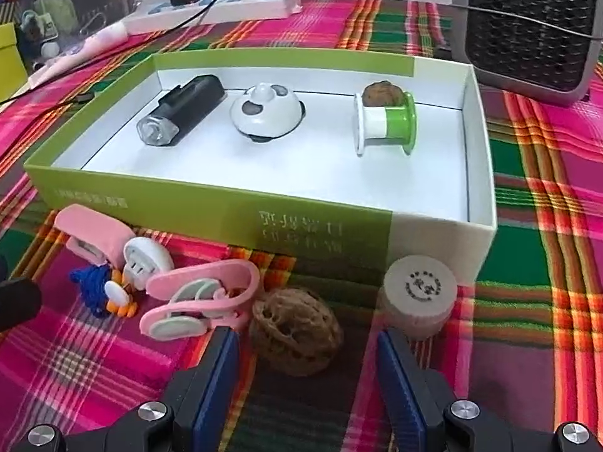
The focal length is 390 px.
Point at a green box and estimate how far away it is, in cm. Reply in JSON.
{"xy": [207, 215], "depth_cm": 15.8}
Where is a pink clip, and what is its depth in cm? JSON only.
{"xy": [91, 234], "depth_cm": 15.5}
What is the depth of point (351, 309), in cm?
14.4
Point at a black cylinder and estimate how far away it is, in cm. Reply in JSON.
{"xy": [182, 118], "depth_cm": 22.5}
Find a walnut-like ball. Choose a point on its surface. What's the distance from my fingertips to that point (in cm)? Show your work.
Where the fingertips would meet: pixel (307, 346), depth ≈ 12.9 cm
Walnut-like ball: pixel (298, 331), depth ≈ 11.5 cm
Ahead = object depth - fingertip depth = 11.5 - 12.9 = -1.4 cm
Right of the fingertips ≈ -0.3 cm
Down from the fingertips ≈ -0.9 cm
Straight-line distance = sqrt(ahead^2 + right^2 + down^2) = sqrt((-1.4)^2 + (-0.3)^2 + (-0.9)^2) = 1.7 cm
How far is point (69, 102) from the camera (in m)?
0.288
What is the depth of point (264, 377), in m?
0.129
